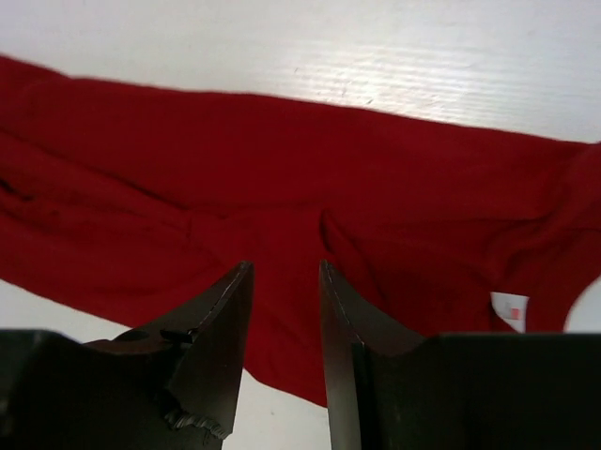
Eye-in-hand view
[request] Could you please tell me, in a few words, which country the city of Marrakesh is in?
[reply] Morocco
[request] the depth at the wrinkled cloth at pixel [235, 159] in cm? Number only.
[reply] 27.1
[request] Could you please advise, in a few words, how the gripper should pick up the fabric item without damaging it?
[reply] Pinch a fold gently and lift slowly.
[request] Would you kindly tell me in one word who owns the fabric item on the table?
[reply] Unknown
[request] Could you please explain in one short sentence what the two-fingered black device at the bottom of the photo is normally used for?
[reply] It is normally used for grasping and holding objects.
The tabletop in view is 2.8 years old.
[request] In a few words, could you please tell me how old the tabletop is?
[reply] 2.8 years old
